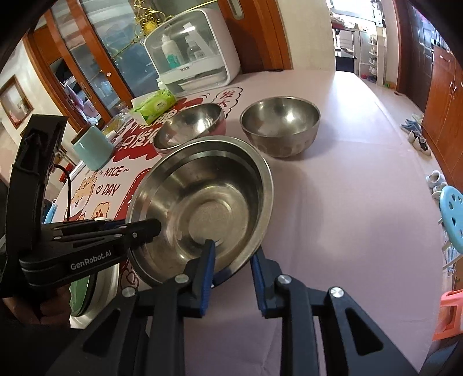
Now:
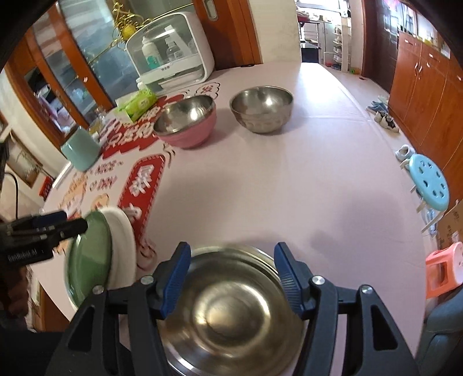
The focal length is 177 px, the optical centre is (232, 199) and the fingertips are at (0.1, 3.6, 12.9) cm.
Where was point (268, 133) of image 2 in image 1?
[285, 158]
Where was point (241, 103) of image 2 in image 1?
[254, 117]
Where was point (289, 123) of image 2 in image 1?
[314, 145]
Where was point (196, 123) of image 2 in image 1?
[196, 140]
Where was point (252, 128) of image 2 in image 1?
[265, 151]
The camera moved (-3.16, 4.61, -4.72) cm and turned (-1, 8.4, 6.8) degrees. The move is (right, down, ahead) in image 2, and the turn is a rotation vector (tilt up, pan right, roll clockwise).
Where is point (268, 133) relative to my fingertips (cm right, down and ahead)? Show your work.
Match in image 1: (285, 158)
Lens distortion: too large to triangulate
Estimated depth ~ 29.4 cm
Right of the camera ~ 6.4 cm
Down from the camera ~ -11.6 cm
From the fingertips = (right, down, depth) - fingertips = (6.4, -11.6, 29.4) - (0.1, 3.6, 12.9) = (6.3, -15.2, 16.5) cm
Between the fingers? no
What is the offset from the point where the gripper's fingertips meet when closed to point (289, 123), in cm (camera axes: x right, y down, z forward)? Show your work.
Match in image 1: (314, 145)
Lens distortion: too large to triangulate
Estimated depth ~ 29.8 cm
Right of the camera ~ 10.8 cm
Down from the camera ~ -14.3 cm
From the fingertips = (right, down, depth) - fingertips = (10.8, -14.3, 29.8) - (0.1, 3.6, 12.9) = (10.7, -17.9, 16.9) cm
Between the fingers? no
